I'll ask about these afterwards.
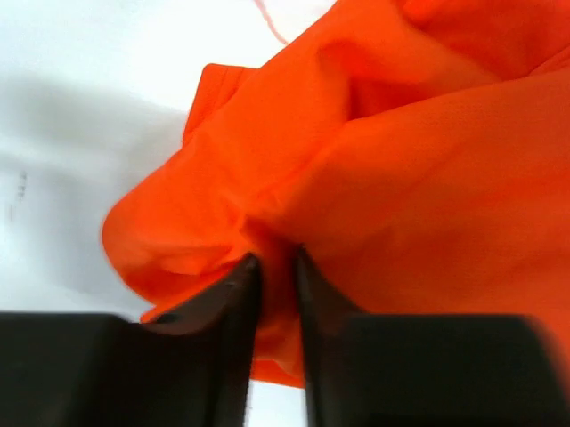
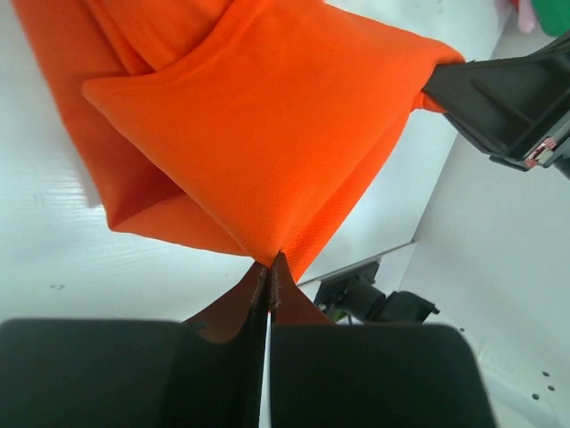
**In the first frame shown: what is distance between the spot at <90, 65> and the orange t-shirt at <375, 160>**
18 centimeters

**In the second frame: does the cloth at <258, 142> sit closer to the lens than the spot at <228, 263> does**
Yes

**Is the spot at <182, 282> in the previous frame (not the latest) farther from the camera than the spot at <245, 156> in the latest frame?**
Yes

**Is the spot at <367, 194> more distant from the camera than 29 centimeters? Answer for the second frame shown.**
Yes

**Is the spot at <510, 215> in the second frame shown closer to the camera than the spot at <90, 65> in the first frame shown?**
No

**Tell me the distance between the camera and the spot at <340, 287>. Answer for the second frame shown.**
58 centimeters

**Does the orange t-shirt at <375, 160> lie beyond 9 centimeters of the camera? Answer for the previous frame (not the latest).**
Yes

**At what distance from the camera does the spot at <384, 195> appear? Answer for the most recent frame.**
58 centimeters

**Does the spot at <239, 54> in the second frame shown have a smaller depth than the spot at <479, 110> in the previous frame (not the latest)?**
No

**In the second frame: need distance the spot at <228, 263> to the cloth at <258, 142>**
23 centimeters

